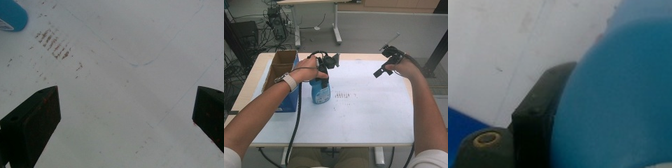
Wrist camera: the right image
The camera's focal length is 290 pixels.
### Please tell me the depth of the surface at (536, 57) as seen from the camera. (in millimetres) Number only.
233

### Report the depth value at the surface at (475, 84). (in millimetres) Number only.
255

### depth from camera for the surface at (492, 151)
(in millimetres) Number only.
72

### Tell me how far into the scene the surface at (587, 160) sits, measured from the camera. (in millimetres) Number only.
60

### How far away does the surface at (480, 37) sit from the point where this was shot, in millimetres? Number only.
240

